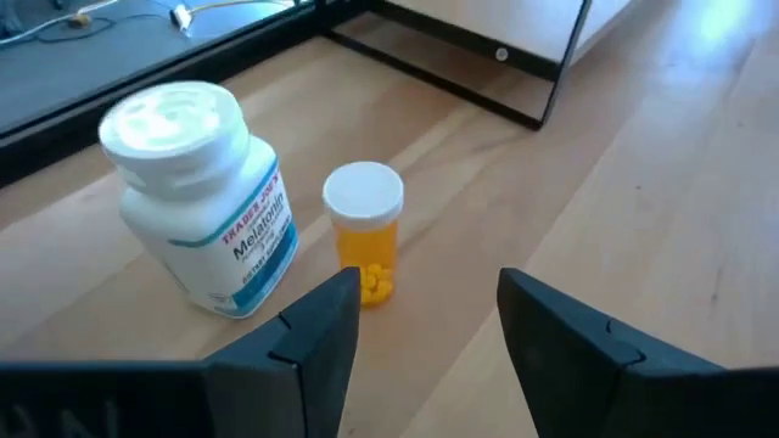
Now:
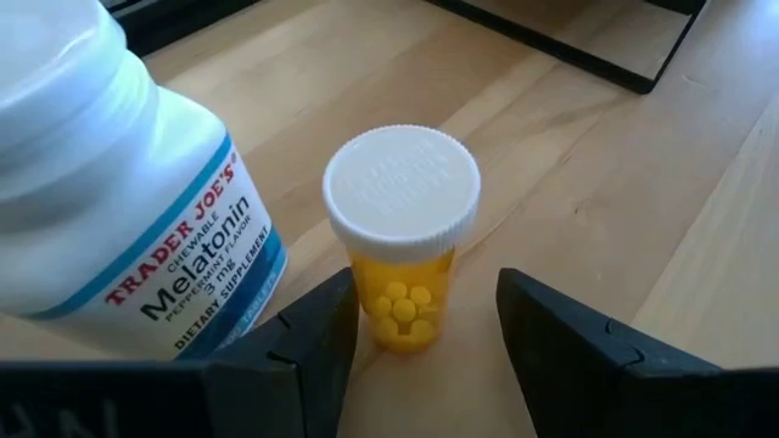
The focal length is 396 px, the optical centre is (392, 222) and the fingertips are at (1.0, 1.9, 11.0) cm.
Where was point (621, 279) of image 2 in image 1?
[515, 247]
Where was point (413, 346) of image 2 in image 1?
[379, 298]
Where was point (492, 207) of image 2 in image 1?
[431, 205]
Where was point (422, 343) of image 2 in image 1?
[385, 296]
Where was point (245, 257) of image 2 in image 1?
[279, 231]
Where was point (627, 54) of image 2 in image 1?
[524, 104]
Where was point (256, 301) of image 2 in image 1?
[281, 262]
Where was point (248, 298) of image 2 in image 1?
[279, 260]
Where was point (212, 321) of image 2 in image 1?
[260, 269]
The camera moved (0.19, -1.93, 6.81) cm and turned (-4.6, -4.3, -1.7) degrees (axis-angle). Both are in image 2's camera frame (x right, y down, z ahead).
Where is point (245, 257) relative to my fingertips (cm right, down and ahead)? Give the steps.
Same point in image 1: (279, 231)
Lens distortion: small
Corrected for the turn = (279, 231) rotated by (4.6, 4.3, 1.7) degrees = (311, 196)
Disparity in x = 311 - 245 = 66 px
Pixels from centre = 311 - 392 = -81 px
Depth = (focal length * move right - pixels from centre * move ahead) / disparity = (396 * 0.19 - (-81) * 6.81) / 66 = (75.24 - (-551.61)) / 66 = 626.85 / 66 = 9.5 cm
Right of the camera = (x - centre x) * depth / focal length = (245 - 392) * 9.5 / 396 = -3.5 cm
Down from the camera = (y - centre y) * depth / focal length = (257 - 222) * 9.5 / 396 = 0.8 cm
From the fingertips = (right, down, depth) - fingertips = (-3.5, 0.8, 9.5) - (1.0, 1.9, 11.0) = (-4.5, -1.1, -1.5) cm
Between the fingers? maybe
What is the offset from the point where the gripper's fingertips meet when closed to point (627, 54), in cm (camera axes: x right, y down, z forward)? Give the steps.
Same point in image 1: (524, 104)
Lens distortion: small
Corrected for the turn = (524, 104) rotated by (4.6, 4.3, 1.7) degrees = (566, 69)
Disparity in x = 566 - 627 = -61 px
Pixels from centre = 566 - 392 = 174 px
Depth = (focal length * move right - pixels from centre * move ahead) / disparity = (396 * 0.19 - 174 * 6.81) / (-61) = (75.24 - 1184.94) / (-61) = -1109.7 / (-61) = 18.2 cm
Right of the camera ≈ 11.0 cm
Down from the camera ≈ -7.8 cm
From the fingertips = (right, down, depth) - fingertips = (11.0, -7.8, 18.2) - (1.0, 1.9, 11.0) = (10.0, -9.7, 7.2) cm
Between the fingers? no
